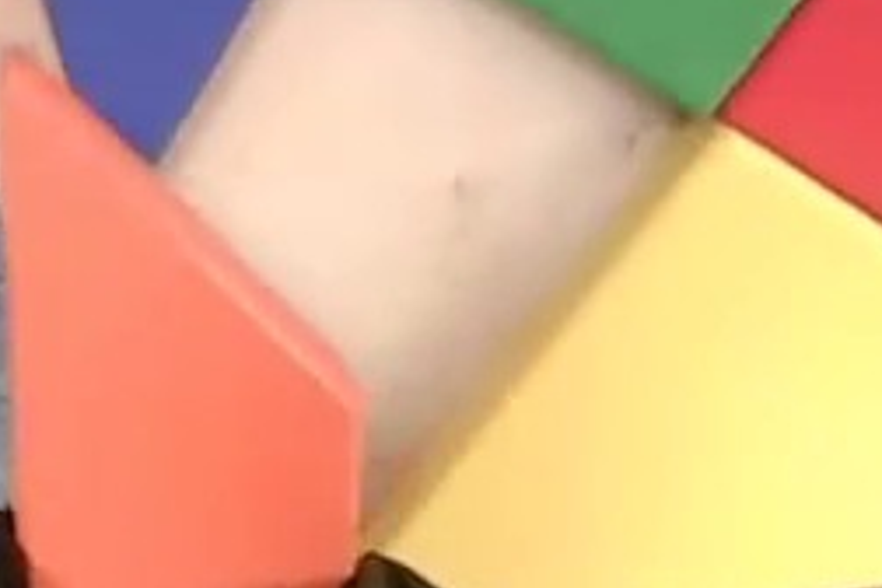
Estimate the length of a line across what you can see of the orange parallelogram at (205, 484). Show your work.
Real size ≈ 2.9 cm
Edges: (11, 493), (361, 478)
Size in the image = √((361 − 11)² + (493 − 478)²) = 350 px
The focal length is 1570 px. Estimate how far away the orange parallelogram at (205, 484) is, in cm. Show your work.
Distance = focal length × real size ÷ size in the image = 1570 × 2.9 ÷ 350 = 13.0 cm
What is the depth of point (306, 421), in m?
0.122
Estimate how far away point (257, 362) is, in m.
0.120
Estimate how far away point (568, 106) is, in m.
0.147
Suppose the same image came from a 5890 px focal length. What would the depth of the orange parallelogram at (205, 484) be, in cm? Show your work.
Distance = focal length × real size ÷ size in the image = 5890 × 2.9 ÷ 350 = 48.8 cm
